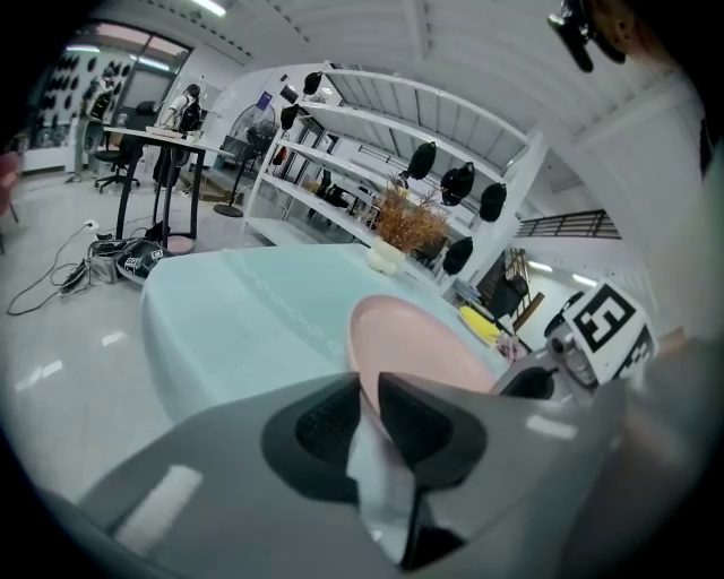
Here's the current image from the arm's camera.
Prompt: Compare the depth of the spot at pixel [257, 378] and the spot at pixel [285, 186]. Which is farther?
Response: spot at pixel [285, 186]

Prompt: Distance between the spot at pixel [507, 291] and the spot at pixel [275, 307] please
Report lengths in feet. Roughly is fine.
Response: 6

Prompt: Next: the spot at pixel [226, 183] or the spot at pixel [275, 307], which is closer to the camera?
Response: spot at pixel [275, 307]

Prompt: Quick one: the spot at pixel [507, 291] or the spot at pixel [312, 213], which is farther out from the camera?
Response: spot at pixel [312, 213]

